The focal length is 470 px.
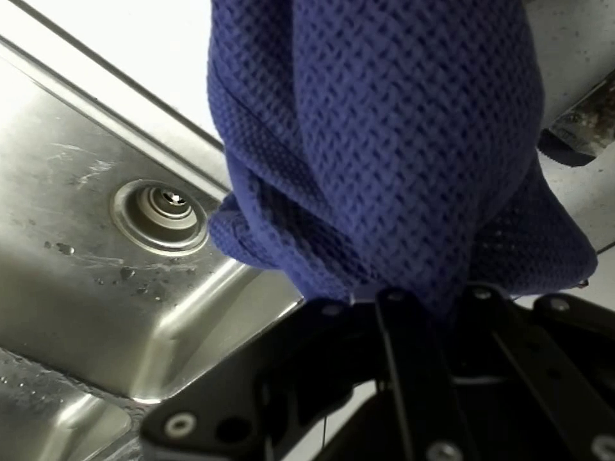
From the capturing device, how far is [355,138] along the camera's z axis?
127 mm

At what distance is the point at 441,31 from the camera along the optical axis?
120 mm

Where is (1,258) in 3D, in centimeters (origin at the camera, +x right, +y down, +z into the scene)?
(-38.1, 3.5, 60.2)

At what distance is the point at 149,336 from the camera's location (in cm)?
66.4

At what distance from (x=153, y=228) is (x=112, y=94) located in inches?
11.50

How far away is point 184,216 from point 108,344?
20.6 centimetres

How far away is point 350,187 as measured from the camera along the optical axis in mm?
130

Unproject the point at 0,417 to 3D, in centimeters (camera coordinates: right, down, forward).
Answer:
(-53.5, 32.6, 84.5)

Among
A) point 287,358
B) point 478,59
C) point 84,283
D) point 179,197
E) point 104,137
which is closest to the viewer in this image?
point 287,358

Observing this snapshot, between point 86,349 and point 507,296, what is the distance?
606 mm

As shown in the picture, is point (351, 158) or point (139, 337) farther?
point (139, 337)

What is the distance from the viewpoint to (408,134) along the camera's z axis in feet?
0.40

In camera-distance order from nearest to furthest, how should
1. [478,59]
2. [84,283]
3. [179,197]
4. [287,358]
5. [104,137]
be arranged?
[287,358] < [478,59] < [104,137] < [179,197] < [84,283]

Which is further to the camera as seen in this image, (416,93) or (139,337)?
(139,337)

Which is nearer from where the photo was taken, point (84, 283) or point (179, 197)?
point (179, 197)

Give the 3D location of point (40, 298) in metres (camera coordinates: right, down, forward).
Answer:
(-0.338, 0.086, 0.611)

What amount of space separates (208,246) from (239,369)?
49.9cm

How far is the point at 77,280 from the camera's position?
633mm

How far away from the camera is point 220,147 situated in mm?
341

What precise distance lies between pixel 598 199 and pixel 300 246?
11.26 inches

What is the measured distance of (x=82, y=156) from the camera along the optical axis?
1.698 ft

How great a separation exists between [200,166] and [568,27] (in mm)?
257

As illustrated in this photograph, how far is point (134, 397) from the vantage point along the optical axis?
600 millimetres
